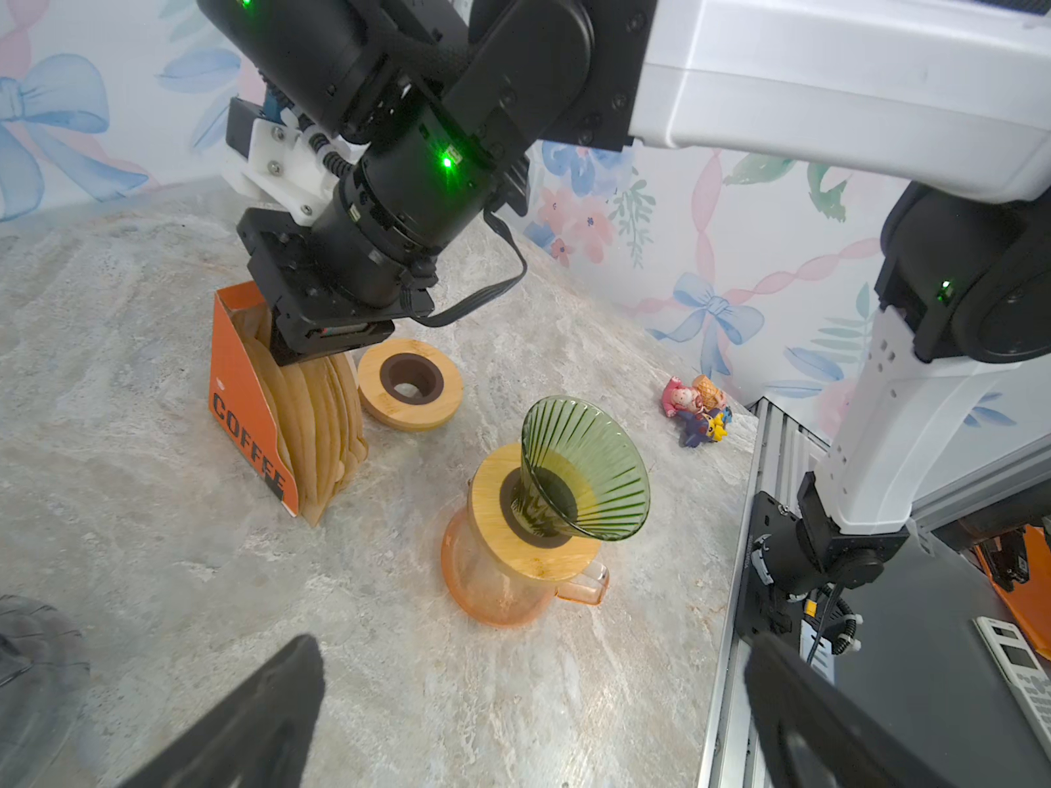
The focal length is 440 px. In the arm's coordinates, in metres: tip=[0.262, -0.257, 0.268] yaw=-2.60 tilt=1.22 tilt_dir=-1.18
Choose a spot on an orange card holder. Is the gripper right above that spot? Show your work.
Orange card holder: at (245, 409)
Where the gripper would land: (380, 770)
Error right in the image ≈ -0.141 m
Error up in the image ≈ 0.184 m
Image right, in the arm's axes = (cos(yaw), sin(yaw)) = (cos(-2.60), sin(-2.60)) = (-0.857, -0.516)
Image up, in the arm's axes = (-sin(yaw), cos(yaw)) = (0.516, -0.857)
Move = error right × image right + error up × image up = -0.141 × (-0.857, -0.516) + 0.184 × (0.516, -0.857) = (0.216, -0.085) m
Target = tip + move = (0.262, -0.257) + (0.216, -0.085) = (0.478, -0.342) m
Length of the move = √(0.216² + (-0.085)²) = 0.232 m
Lined up (within 0.02 m)? 0.232 ≥ 0.02, so no
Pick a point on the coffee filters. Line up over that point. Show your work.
Coffee filters: at (322, 422)
Where the gripper would land: (380, 770)
Error right in the image ≈ -0.089 m
Error up in the image ≈ 0.181 m
Image right, in the arm's axes = (cos(yaw), sin(yaw)) = (cos(-2.60), sin(-2.60)) = (-0.857, -0.516)
Image up, in the arm's axes = (-sin(yaw), cos(yaw)) = (0.516, -0.857)
Move = error right × image right + error up × image up = -0.089 × (-0.857, -0.516) + 0.181 × (0.516, -0.857) = (0.170, -0.109) m
Target = tip + move = (0.262, -0.257) + (0.170, -0.109) = (0.432, -0.366) m
Length of the move = √(0.170² + (-0.109)²) = 0.202 m
Already lined up (within 0.02 m)? 0.202 ≥ 0.02, so no
